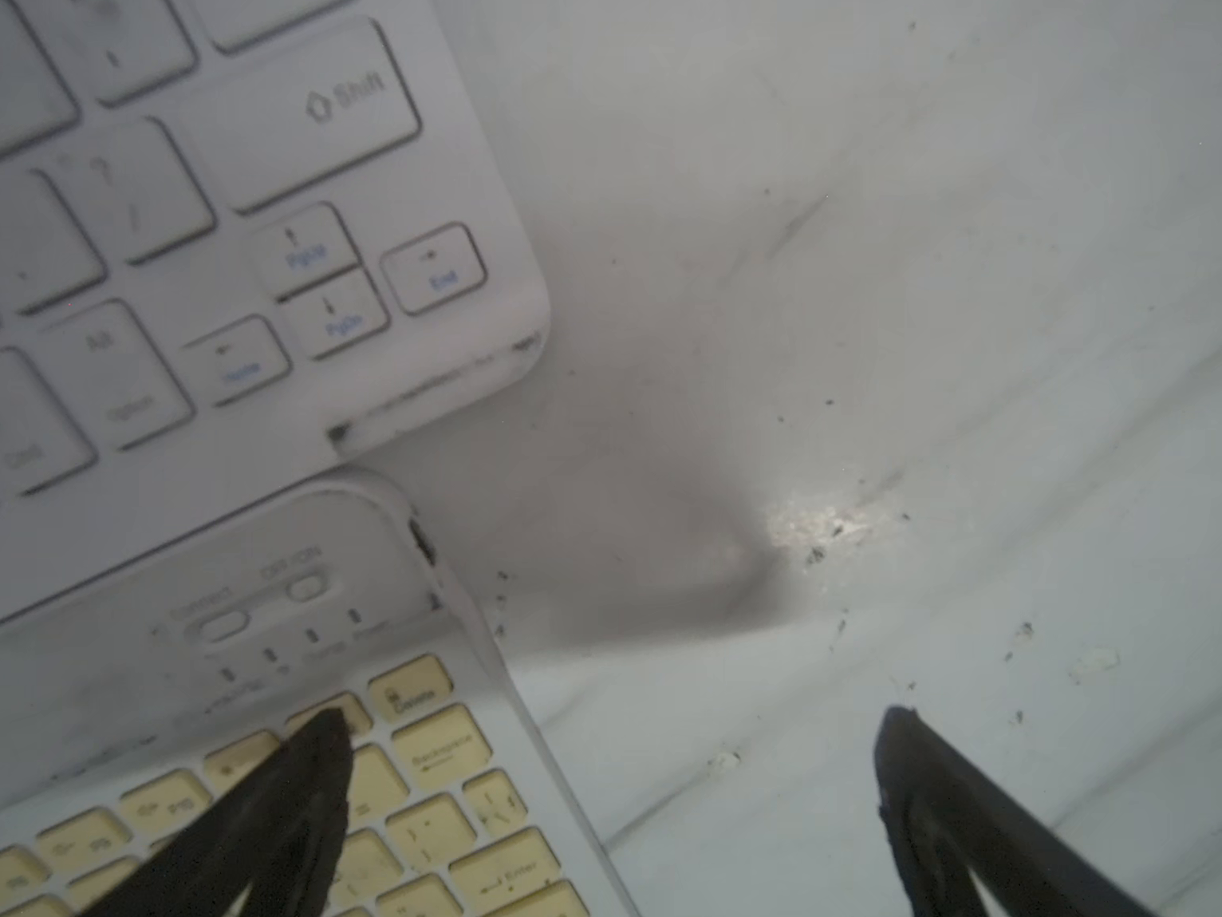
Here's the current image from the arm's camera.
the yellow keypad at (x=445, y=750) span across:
17 mm
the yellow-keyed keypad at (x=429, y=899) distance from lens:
123 mm
